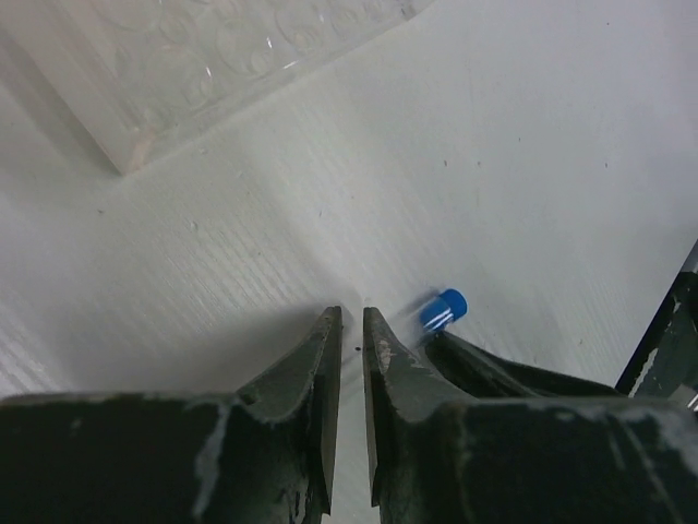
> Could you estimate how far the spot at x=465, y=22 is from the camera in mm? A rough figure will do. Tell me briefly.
Depth: 192 millimetres.
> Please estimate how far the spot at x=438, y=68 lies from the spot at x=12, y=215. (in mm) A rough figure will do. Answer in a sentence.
The distance is about 161 millimetres.
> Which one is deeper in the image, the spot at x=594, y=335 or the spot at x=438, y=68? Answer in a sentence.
The spot at x=594, y=335 is further away.
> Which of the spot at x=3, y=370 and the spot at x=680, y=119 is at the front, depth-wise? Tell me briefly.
The spot at x=3, y=370, it seems.
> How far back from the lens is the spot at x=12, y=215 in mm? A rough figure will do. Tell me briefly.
106 millimetres from the camera.
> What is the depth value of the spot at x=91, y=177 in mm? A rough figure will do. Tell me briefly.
Somewhere near 115 millimetres.
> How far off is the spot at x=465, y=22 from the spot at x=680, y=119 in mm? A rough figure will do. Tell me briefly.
About 214 millimetres apart.
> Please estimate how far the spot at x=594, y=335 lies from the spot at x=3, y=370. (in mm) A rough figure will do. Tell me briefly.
Approximately 260 millimetres.
